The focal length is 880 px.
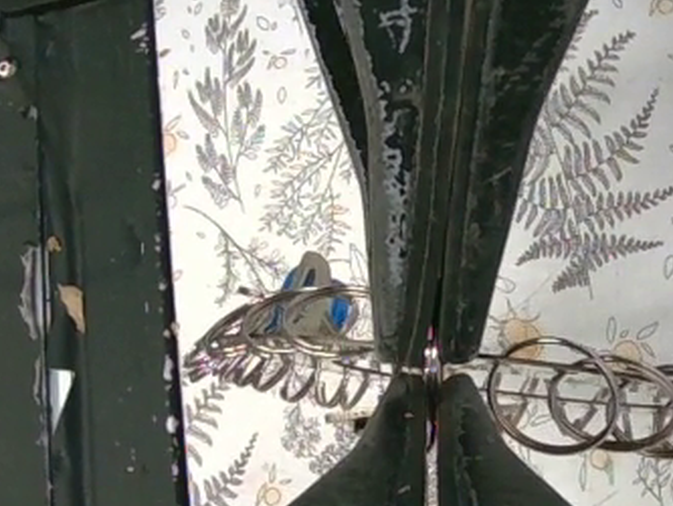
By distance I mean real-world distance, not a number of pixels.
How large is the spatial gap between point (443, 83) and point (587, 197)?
0.275 m

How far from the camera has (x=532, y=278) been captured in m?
0.366

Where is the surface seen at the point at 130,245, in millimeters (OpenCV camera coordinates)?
(-95, -3, 426)

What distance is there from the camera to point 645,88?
37.0cm

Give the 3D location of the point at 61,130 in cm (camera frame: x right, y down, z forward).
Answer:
(-13.4, -6.0, 45.2)

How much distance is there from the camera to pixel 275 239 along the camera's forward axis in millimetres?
405

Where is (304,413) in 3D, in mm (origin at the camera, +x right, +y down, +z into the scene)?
(-13, 70, 383)

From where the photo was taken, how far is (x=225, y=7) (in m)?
0.442

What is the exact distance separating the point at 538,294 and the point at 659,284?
5.0cm

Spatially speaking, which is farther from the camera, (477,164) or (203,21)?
(203,21)

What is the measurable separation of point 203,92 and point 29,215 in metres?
0.103

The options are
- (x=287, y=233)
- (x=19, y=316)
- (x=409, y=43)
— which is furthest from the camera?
(x=19, y=316)

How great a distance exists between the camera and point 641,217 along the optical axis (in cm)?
35.7

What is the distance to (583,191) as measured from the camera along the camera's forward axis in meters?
0.368

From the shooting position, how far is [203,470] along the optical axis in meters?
0.390

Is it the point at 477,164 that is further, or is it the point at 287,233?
the point at 287,233

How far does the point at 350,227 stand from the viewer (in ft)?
1.297

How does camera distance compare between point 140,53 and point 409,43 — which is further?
point 140,53

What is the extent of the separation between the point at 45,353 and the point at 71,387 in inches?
0.85

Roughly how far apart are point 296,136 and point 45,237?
0.132 metres

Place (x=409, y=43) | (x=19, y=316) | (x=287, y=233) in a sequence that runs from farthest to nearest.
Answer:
(x=19, y=316) → (x=287, y=233) → (x=409, y=43)

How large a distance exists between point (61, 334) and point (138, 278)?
0.045 meters

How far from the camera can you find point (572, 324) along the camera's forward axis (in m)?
0.356
